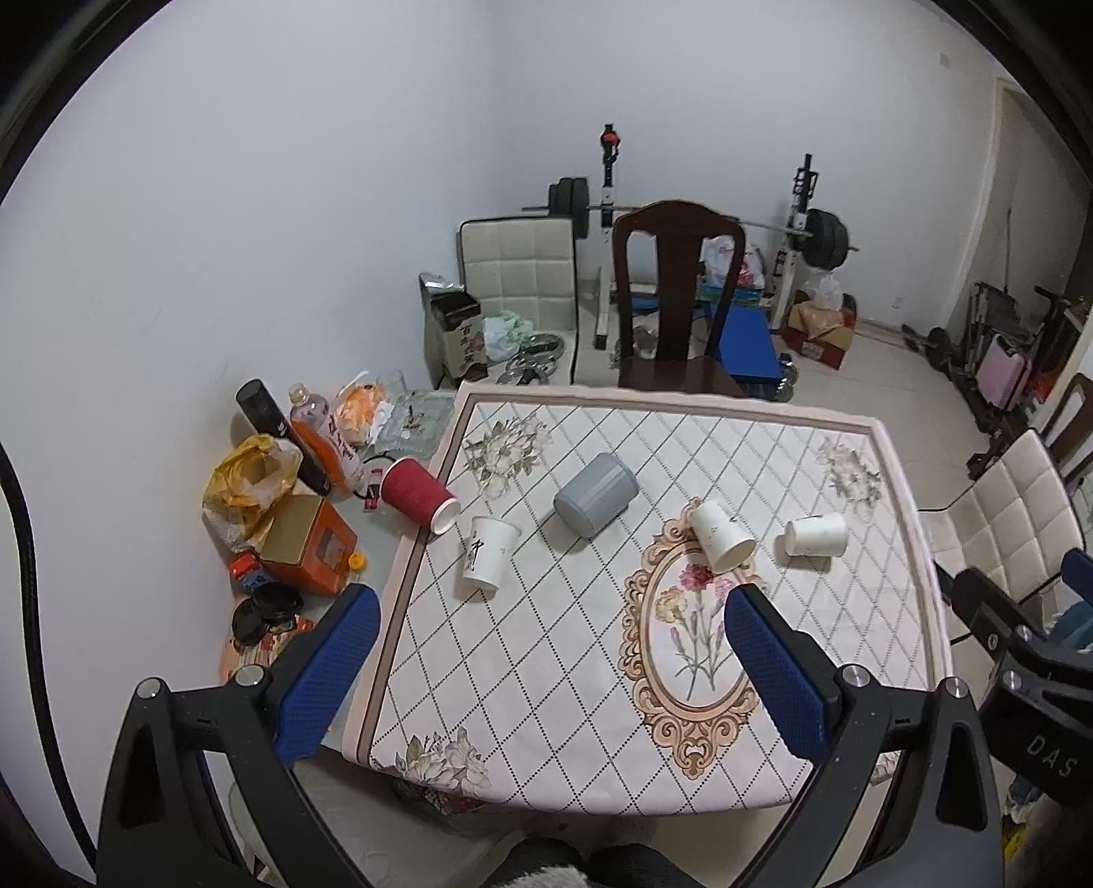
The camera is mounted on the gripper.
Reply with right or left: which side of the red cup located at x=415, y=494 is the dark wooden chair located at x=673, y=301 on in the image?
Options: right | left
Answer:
right
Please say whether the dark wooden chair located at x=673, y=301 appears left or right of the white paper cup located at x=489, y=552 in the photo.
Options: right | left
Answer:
right
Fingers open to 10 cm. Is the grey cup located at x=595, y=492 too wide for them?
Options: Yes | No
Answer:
No
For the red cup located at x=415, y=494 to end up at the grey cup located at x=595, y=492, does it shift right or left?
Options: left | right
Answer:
right
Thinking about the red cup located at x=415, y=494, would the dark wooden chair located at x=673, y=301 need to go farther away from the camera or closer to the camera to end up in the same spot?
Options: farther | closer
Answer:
closer
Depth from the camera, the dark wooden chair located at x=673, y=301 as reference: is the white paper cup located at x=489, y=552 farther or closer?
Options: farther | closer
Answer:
closer
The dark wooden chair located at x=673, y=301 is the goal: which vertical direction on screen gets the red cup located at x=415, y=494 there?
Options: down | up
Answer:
up
